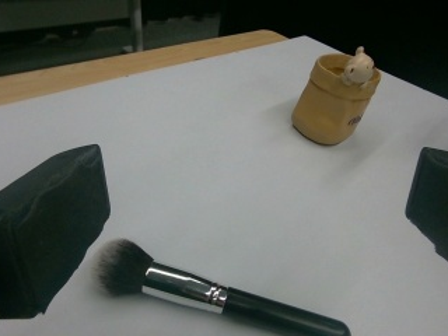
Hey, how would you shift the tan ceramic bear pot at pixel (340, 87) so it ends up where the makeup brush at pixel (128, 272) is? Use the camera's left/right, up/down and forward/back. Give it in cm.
16.7 centimeters to the left; 14.1 centimeters down; 12.1 centimeters back

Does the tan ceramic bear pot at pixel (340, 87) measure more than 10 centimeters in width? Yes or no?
no

